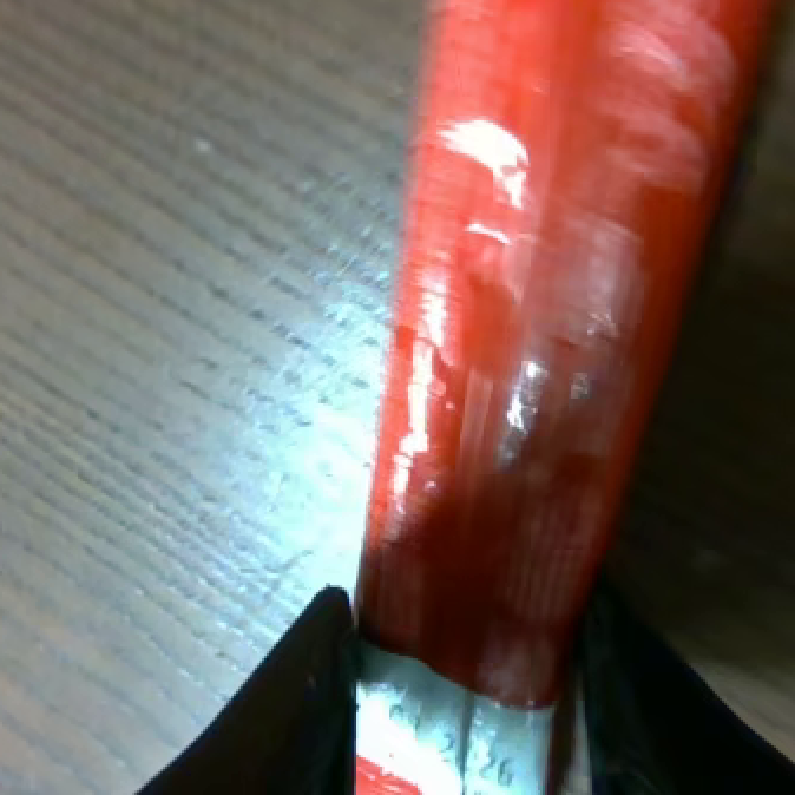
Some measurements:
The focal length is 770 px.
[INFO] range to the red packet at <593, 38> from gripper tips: 7.1 centimeters
